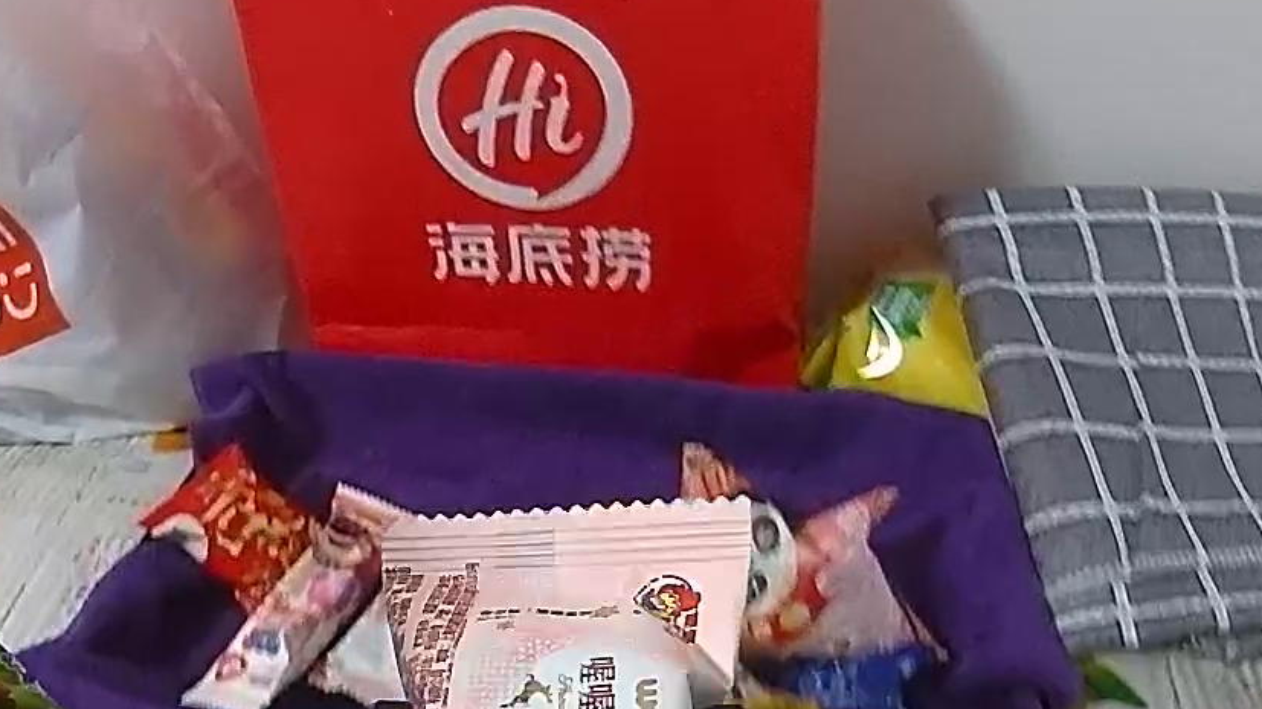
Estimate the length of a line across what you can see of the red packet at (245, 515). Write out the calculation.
Real span ≈ 4.3 cm
Edge pixels: (200, 563), (275, 486)
Apparent span = √((275 - 200)² + (563 - 486)²) = 107 px
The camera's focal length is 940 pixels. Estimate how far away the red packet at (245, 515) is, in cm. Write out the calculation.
Distance from the camera = focal length · real span / apparent span = 940 · 4.3 / 107 = 37.8 cm
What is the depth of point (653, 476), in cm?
40.0
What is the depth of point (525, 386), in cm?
41.4
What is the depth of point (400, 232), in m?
0.387
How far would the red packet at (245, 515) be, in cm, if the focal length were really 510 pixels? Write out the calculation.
Distance from the camera = focal length · real span / apparent span = 510 · 4.3 / 107 = 20.5 cm
